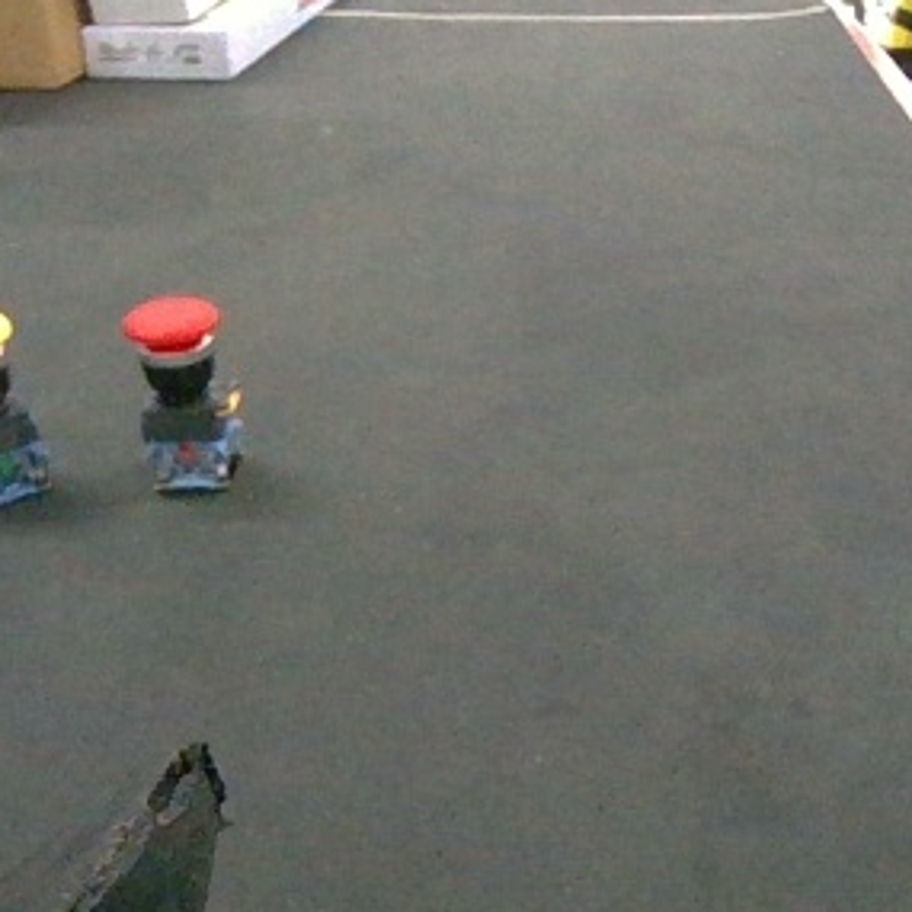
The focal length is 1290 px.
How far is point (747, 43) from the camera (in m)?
1.35
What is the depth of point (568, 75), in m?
1.23
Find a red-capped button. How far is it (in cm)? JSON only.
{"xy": [171, 324], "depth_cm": 52.0}
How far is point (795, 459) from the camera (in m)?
0.59
